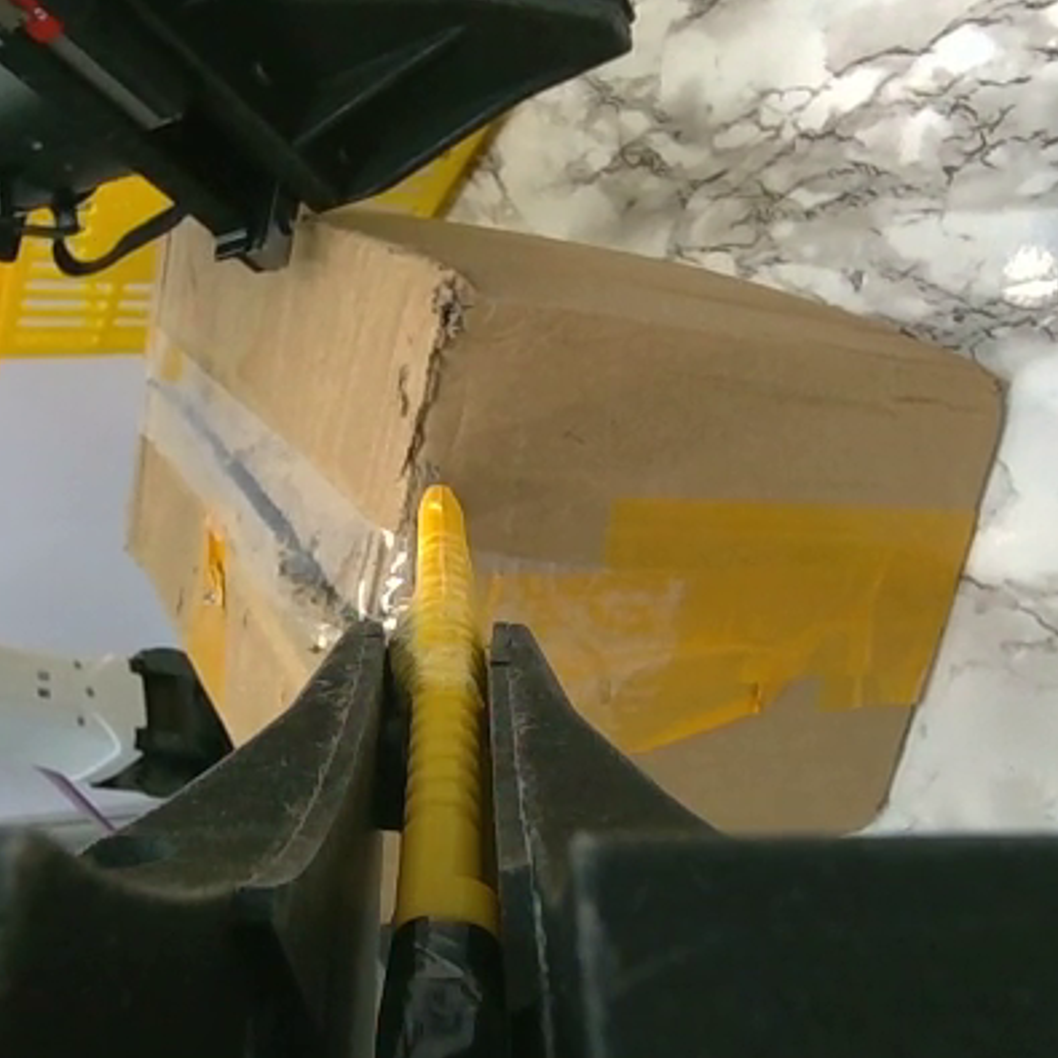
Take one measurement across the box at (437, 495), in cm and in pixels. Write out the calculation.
Real span ≈ 28.7 cm
Opposite edges: (142, 440), (953, 593)
Apparent span = √((953 - 142)² + (593 - 440)²) = 825 px
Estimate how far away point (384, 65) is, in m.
0.23
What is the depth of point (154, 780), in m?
0.63
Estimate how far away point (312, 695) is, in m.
0.11
